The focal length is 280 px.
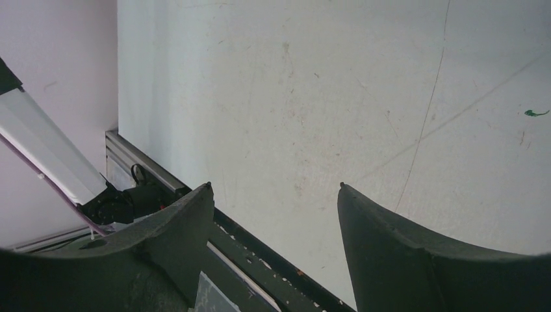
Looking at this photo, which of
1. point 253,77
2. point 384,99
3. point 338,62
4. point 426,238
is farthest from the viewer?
point 253,77

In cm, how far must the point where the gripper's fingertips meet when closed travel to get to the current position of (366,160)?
16.4

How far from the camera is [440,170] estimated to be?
0.242 meters

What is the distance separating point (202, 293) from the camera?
0.536m

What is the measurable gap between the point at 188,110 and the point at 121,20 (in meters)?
0.309

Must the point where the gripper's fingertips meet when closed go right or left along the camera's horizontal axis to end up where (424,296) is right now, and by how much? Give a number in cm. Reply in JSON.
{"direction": "right", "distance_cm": 3.5}

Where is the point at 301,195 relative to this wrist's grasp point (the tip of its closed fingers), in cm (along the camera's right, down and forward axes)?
(3.0, 3.2, 19.8)

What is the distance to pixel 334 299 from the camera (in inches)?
13.39

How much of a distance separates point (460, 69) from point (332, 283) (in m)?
0.263

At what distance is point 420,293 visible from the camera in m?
0.064

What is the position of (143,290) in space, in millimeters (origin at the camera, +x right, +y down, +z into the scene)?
(-35, 35, 71)

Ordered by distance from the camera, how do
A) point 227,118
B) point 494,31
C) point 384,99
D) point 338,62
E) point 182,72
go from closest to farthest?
point 494,31, point 384,99, point 338,62, point 227,118, point 182,72

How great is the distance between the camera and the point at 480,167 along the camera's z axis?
0.223 m

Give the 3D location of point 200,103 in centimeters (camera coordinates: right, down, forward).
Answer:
(-12.7, -8.6, 45.8)

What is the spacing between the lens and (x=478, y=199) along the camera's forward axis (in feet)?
0.744

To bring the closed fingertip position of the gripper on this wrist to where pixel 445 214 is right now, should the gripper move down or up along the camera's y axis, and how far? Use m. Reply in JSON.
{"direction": "down", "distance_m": 0.035}

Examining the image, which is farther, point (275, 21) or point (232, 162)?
point (232, 162)

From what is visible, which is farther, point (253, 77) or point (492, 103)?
point (253, 77)

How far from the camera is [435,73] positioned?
0.767ft

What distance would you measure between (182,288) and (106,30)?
77.0cm

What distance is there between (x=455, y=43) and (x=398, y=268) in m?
0.218

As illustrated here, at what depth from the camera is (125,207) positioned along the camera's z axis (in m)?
0.507

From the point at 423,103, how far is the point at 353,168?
0.092 metres

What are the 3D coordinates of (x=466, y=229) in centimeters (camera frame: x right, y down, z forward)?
(16.0, 6.2, 23.5)

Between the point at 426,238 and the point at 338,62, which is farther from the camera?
the point at 338,62

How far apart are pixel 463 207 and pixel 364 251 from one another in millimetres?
181

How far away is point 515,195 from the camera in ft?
0.691
